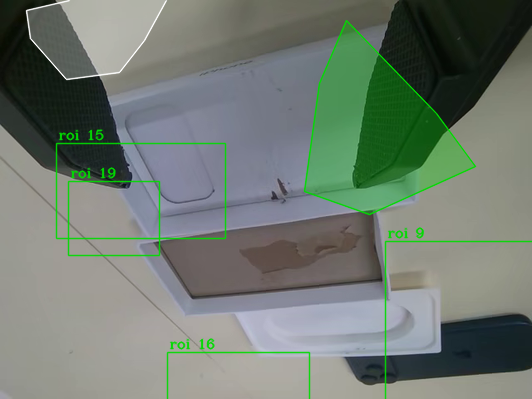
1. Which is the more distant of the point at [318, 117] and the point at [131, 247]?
The point at [131, 247].
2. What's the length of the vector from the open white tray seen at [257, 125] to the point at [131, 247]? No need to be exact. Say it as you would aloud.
Fifteen centimetres.
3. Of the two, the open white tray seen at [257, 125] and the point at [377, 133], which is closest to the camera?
The point at [377, 133].
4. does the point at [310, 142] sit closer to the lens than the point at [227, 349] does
Yep.
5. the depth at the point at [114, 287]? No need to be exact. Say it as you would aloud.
Twenty-nine centimetres.
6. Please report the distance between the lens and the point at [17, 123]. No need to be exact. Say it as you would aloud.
Six centimetres.
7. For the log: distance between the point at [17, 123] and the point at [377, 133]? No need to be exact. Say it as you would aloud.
Eight centimetres.
